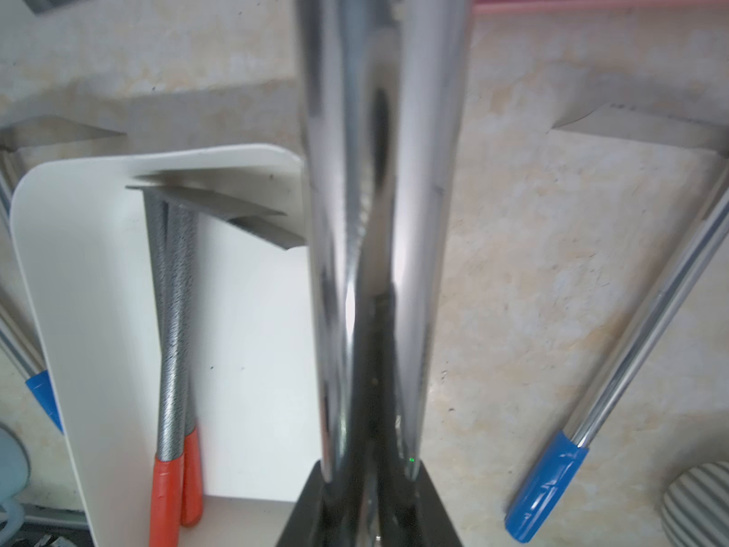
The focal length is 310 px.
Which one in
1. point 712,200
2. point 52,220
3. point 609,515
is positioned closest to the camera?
point 712,200

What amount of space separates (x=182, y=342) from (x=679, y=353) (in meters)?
0.432

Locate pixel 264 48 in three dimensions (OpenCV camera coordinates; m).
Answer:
(-0.084, -0.176, 0.266)

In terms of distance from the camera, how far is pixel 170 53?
280 mm

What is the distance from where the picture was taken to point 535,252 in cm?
25.7

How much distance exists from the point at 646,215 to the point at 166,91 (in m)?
0.419

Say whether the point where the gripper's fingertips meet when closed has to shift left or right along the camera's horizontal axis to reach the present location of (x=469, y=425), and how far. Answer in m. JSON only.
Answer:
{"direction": "right", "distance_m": 0.101}

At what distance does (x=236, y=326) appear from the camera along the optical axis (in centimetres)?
30.7

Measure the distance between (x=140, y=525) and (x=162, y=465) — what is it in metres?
0.077

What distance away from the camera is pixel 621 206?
24.1 cm

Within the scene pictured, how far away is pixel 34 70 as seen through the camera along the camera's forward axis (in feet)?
0.994

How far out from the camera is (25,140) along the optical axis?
297 millimetres

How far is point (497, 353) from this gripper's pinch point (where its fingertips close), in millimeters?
220

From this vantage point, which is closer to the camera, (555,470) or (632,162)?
(632,162)

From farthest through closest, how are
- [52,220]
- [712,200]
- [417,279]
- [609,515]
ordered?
[609,515]
[52,220]
[712,200]
[417,279]

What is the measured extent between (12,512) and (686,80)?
2.590 ft

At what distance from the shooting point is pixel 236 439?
1.086 ft

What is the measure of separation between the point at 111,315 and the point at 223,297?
0.105 m

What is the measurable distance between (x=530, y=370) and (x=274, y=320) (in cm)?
24.4

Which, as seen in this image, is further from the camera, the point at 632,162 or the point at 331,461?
the point at 632,162

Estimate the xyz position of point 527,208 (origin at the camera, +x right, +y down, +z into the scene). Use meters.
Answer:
(0.135, -0.049, 0.252)

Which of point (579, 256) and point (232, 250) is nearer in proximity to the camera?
point (579, 256)

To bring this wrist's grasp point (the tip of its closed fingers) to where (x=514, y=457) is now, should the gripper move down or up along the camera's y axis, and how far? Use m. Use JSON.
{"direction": "down", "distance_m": 0.115}

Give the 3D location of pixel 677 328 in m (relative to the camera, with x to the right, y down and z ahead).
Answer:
(0.262, 0.043, 0.249)

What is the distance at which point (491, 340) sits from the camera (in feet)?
0.904

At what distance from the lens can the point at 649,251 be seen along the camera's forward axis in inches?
9.57

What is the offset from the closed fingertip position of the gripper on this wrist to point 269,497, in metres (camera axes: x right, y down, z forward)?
(-0.110, 0.182, 0.247)
